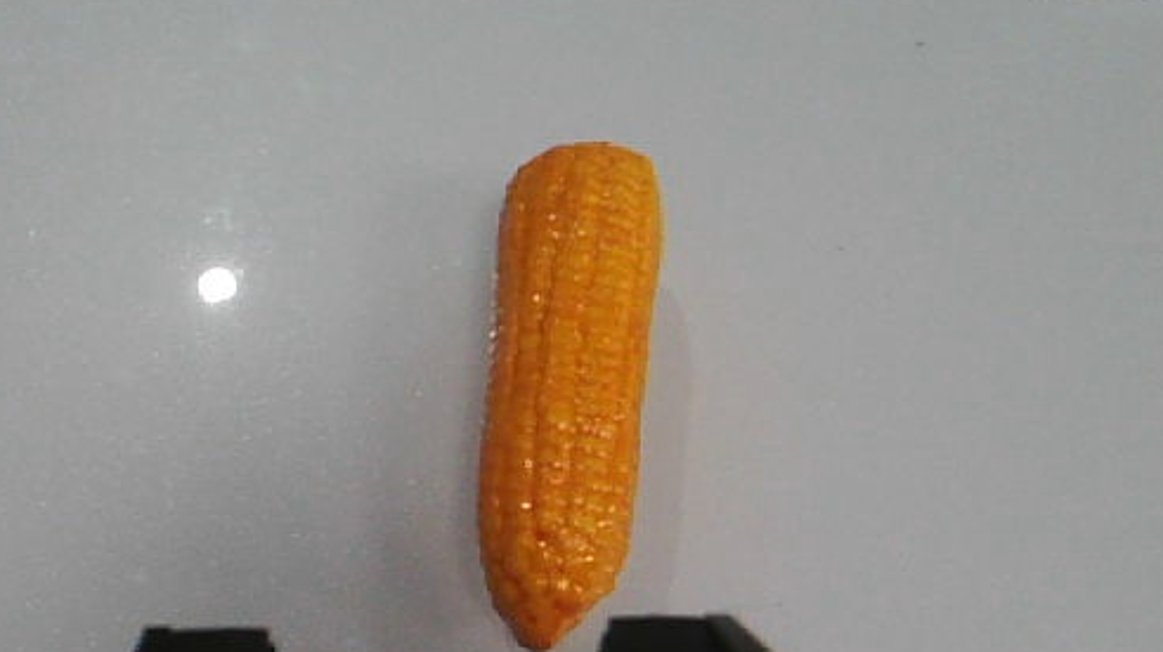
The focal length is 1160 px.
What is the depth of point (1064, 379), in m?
0.324
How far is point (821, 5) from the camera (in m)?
0.385
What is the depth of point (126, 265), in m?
0.350
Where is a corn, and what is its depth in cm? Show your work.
Pixel: (577, 237)
Edges: (546, 647), (587, 146)
Span in the image = √((587 − 546)² + (647 − 146)²) = 503 px
True span ≈ 13.2 cm
Distance = focal length × true span ÷ span in the image = 1160 × 13.2 ÷ 503 = 30.4 cm
